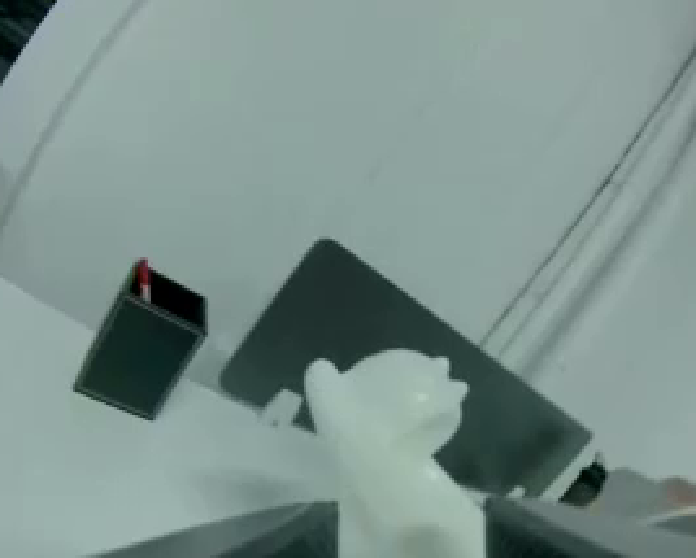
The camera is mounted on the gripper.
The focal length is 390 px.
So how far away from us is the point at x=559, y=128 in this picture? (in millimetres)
about 779mm
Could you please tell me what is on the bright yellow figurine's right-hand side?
The figurine is actually white rather than bright yellow, and a dark flat panel extends behind it to the right.
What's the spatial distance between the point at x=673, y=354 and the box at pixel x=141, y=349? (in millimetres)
about 1193mm
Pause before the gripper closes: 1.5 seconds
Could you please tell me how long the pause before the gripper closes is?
1.5 seconds
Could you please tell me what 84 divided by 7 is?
It is 12.
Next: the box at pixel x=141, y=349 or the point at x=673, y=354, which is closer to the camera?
the box at pixel x=141, y=349
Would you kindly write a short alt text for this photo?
A tilted wrist-camera view of a pale animal-like figurine between gripper fingers, with a dark panel and an open container behind it.
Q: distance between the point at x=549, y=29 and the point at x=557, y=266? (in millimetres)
about 538mm
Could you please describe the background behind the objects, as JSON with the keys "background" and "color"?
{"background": "plain wall", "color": "white"}
